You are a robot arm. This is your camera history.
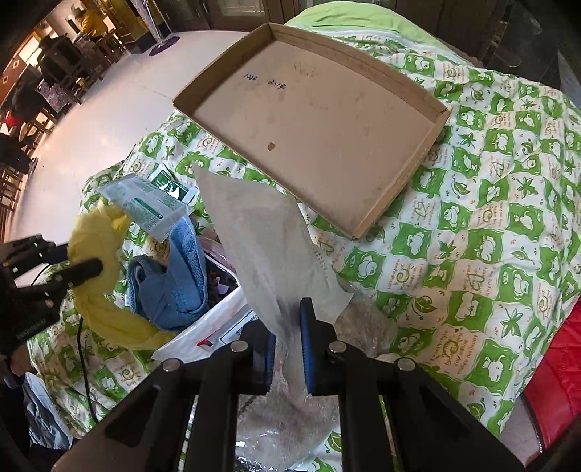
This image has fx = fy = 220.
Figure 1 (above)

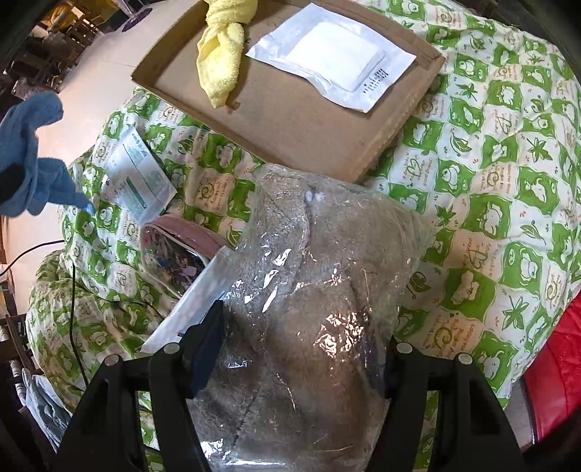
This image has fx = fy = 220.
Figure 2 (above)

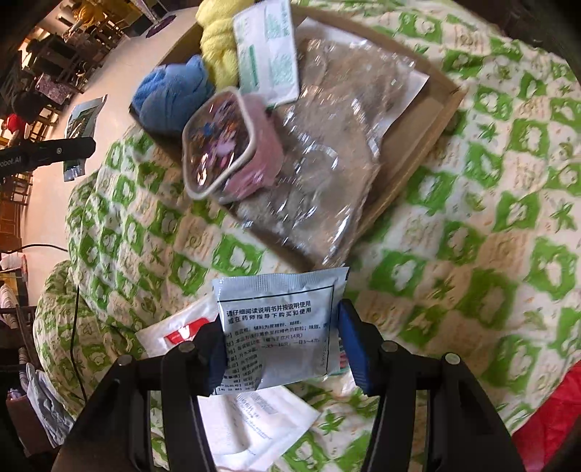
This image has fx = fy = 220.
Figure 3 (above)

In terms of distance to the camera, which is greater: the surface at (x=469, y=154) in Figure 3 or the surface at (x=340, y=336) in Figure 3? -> The farther one is the surface at (x=469, y=154) in Figure 3.
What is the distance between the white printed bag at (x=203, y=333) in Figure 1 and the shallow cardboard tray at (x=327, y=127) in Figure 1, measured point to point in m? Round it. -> It comes to 0.25 meters.
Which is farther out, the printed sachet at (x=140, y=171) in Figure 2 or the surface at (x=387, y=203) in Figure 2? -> I'd go with the printed sachet at (x=140, y=171) in Figure 2.
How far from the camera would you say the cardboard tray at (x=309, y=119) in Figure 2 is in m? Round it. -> The depth is 0.21 meters.
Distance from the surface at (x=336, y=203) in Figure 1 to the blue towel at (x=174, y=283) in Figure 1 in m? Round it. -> Around 0.18 meters, point to point.
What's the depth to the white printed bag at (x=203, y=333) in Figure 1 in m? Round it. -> About 0.17 meters.
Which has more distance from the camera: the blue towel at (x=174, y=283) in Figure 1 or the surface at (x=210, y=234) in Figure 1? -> The surface at (x=210, y=234) in Figure 1 is the farther one.
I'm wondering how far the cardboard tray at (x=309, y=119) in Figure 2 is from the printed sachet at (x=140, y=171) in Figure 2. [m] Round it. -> They're about 0.21 meters apart.
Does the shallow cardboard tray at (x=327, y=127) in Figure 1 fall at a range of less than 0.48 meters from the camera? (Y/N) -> Y
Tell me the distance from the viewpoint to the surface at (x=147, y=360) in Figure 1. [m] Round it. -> Around 0.19 meters.
